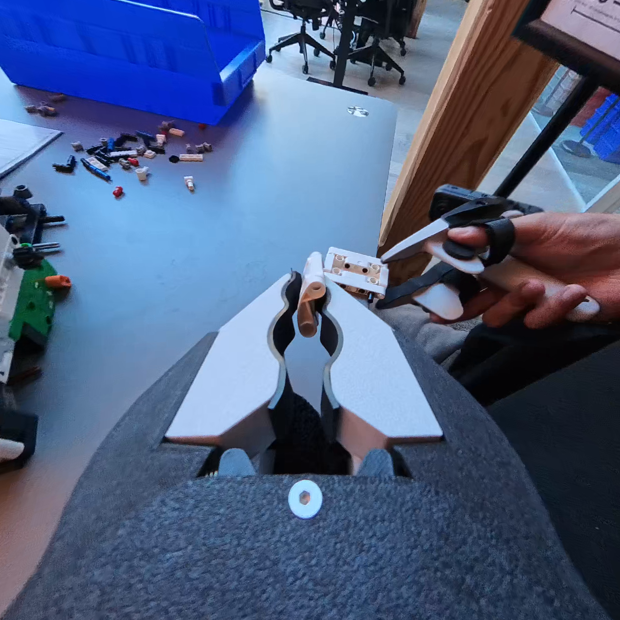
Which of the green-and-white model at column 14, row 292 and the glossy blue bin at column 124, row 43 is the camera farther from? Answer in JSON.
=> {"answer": "glossy blue bin"}
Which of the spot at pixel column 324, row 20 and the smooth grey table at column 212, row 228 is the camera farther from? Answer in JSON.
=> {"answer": "spot at pixel column 324, row 20"}
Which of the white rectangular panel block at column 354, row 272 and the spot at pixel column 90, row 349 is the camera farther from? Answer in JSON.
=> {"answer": "white rectangular panel block at column 354, row 272"}
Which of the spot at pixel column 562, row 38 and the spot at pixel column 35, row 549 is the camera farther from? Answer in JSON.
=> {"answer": "spot at pixel column 562, row 38"}
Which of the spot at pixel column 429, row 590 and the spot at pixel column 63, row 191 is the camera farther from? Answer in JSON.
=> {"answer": "spot at pixel column 63, row 191"}
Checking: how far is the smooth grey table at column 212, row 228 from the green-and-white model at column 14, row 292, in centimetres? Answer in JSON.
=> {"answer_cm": 14.1}
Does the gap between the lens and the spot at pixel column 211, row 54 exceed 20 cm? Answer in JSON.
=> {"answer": true}
